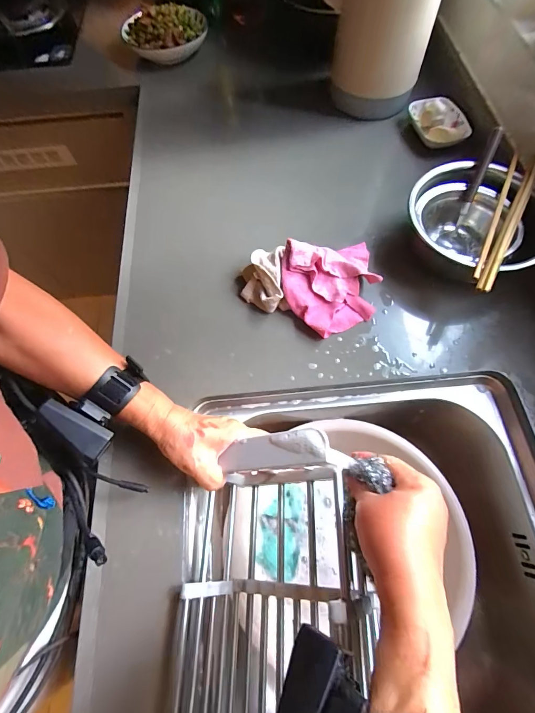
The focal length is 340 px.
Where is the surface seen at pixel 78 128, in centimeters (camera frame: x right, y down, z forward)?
(-43.6, -52.7, 78.5)

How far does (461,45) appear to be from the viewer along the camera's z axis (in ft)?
1.78

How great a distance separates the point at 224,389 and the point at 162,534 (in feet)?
0.56

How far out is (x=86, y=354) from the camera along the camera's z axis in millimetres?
321

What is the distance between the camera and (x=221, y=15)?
737 millimetres

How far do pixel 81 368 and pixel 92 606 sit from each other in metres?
0.24

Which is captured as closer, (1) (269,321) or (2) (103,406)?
(2) (103,406)

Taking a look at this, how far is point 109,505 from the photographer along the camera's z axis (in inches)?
14.38

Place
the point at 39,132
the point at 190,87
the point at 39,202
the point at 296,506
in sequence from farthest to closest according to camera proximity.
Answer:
the point at 39,202, the point at 39,132, the point at 190,87, the point at 296,506

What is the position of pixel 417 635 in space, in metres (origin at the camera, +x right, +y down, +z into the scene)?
(0.086, 0.161, 0.191)

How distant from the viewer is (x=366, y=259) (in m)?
0.48

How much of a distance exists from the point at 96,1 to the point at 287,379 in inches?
43.24

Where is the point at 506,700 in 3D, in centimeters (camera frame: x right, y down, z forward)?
(25.9, 37.2, 35.8)

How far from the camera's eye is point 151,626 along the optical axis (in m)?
0.32

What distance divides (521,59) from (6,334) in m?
0.77

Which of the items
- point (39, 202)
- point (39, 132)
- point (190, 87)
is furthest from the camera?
point (39, 202)

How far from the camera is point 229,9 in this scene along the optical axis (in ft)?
2.45

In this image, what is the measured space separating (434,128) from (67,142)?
80.5cm

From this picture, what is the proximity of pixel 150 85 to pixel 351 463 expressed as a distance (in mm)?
814

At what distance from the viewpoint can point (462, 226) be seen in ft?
1.61

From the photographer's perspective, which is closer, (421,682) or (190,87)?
(421,682)

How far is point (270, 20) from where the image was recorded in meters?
0.72

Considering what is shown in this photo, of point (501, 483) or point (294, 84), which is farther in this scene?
point (294, 84)
